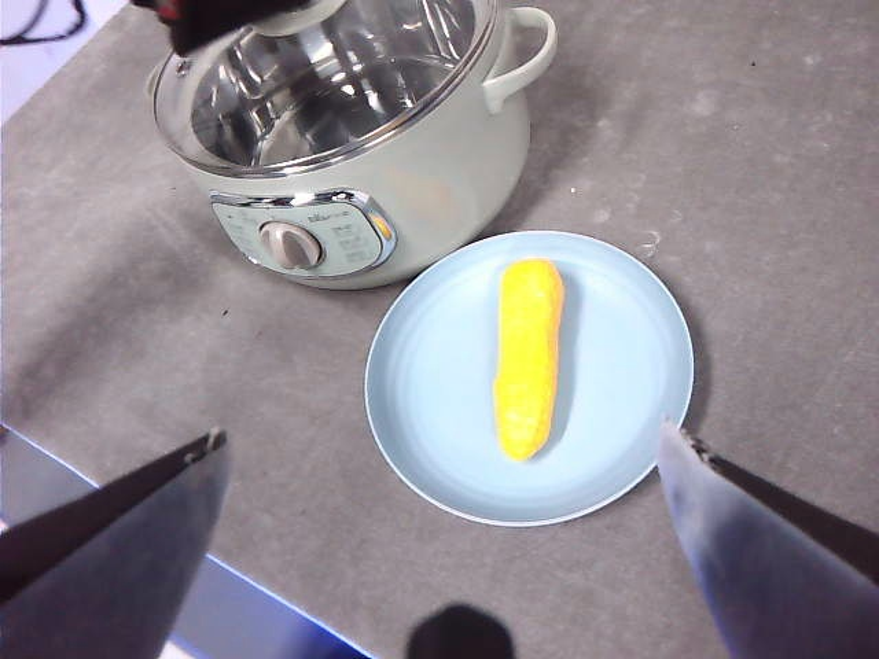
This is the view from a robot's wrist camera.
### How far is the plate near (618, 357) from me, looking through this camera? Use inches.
roughly 15.2 in

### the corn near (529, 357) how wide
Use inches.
roughly 1.4 in

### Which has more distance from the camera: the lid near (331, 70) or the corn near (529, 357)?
the lid

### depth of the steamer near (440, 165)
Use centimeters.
roughly 38.2 cm

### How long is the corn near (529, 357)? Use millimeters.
roughly 130 mm

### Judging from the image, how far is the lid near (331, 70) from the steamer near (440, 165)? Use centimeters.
roughly 20.4 cm

